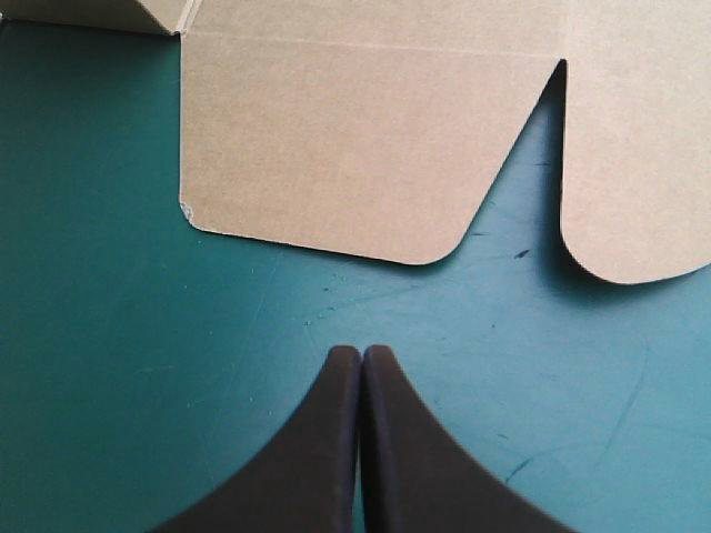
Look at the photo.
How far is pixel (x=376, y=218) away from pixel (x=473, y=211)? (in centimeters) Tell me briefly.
The distance from pixel (x=376, y=218) to pixel (x=473, y=211) is 3.9 centimeters.

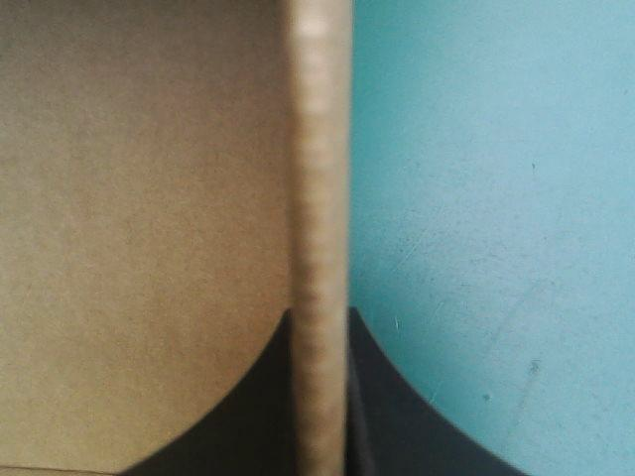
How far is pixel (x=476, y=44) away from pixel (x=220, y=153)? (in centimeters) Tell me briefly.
The distance from pixel (x=476, y=44) to pixel (x=220, y=153) is 32.3 centimeters.

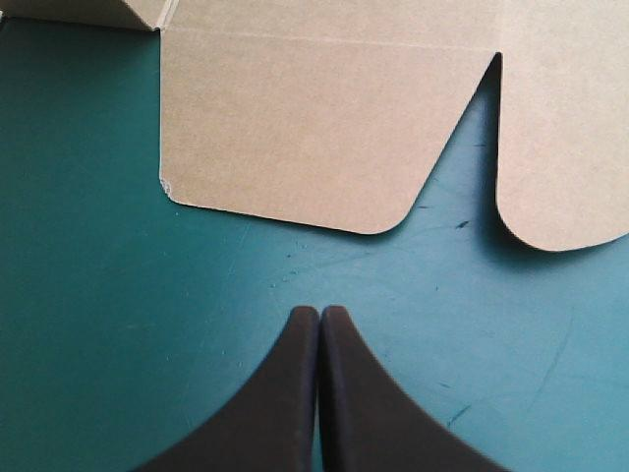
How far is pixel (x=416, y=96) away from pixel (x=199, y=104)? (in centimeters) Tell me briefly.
The distance from pixel (x=416, y=96) to pixel (x=199, y=104) is 10.9 centimeters.

